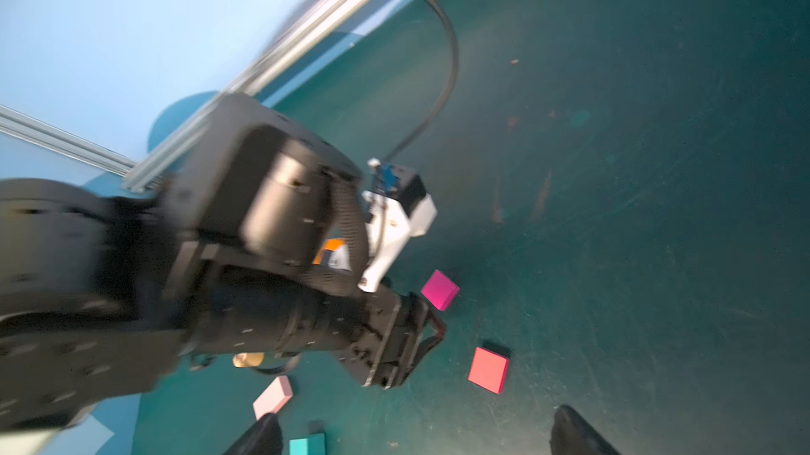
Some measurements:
<question>From the camera's view, which side of the gripper, right or left, is opposite the side the pink block near x=275, y=396 is on?</question>
<answer>Right</answer>
<question>Which vertical edge of the frame is not the closest one to the pink block near x=275, y=396, left or right?</question>
<answer>Right</answer>
